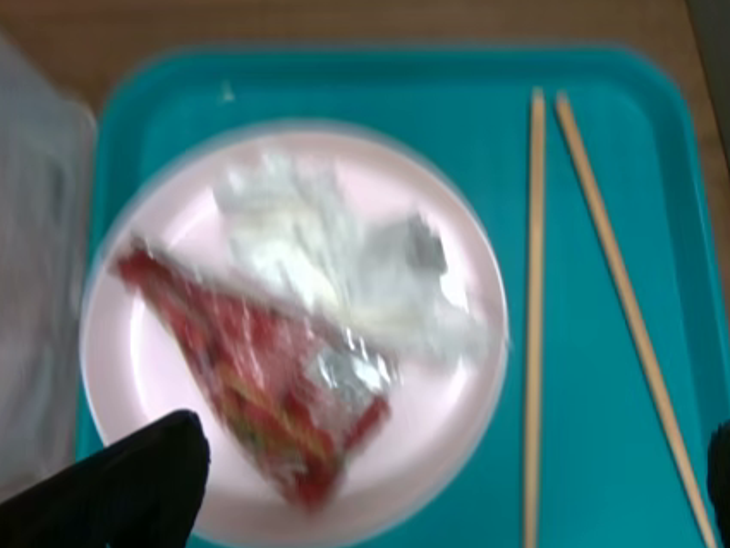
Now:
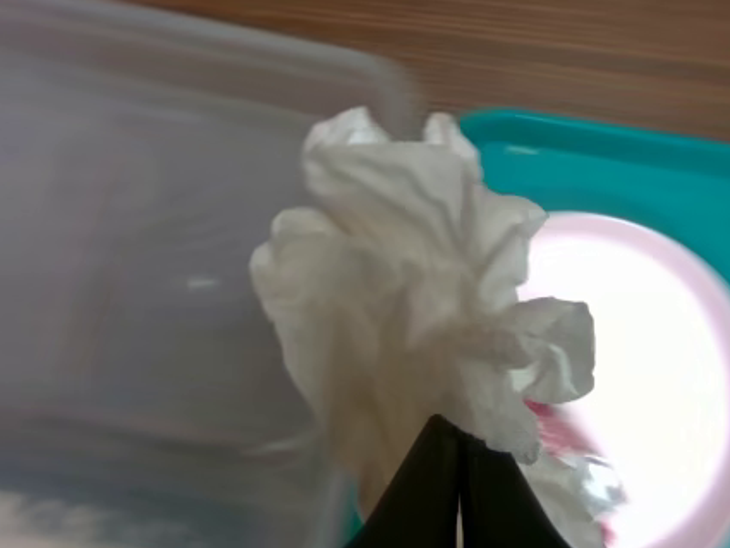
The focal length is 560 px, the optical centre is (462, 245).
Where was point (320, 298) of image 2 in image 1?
out of view
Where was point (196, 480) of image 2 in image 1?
out of view
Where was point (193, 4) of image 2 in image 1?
out of view
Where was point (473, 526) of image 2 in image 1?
on the gripper
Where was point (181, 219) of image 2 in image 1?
out of view
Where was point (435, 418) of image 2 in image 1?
on the gripper
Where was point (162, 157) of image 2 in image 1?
out of view
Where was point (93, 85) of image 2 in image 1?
out of view
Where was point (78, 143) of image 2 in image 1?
out of view
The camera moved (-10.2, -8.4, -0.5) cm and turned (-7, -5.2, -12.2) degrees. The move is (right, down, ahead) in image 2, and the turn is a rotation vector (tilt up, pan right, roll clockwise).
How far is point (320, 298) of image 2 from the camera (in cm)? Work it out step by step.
Same point in image 1: out of view, so can't triangulate
Estimated depth ≈ 11.7 cm
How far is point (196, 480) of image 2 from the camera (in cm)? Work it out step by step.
Same point in image 1: out of view, so can't triangulate
Estimated depth ≈ 27.3 cm
